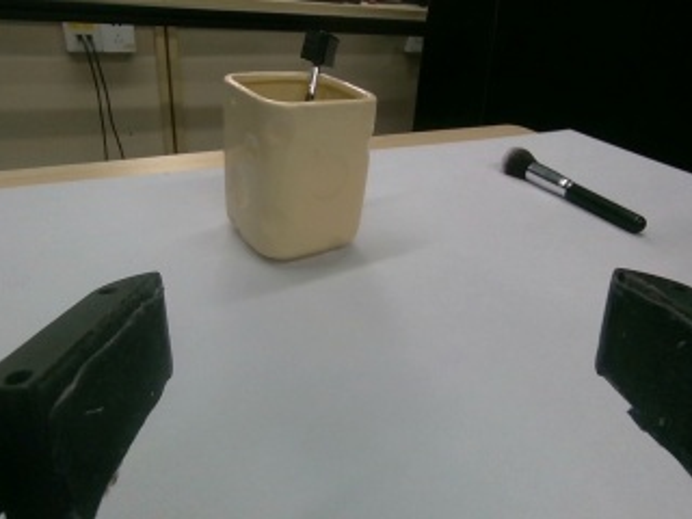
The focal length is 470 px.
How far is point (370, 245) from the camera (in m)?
0.354
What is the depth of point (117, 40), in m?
1.251
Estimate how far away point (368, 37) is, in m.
1.715
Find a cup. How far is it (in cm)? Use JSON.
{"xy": [299, 163], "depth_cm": 28.1}
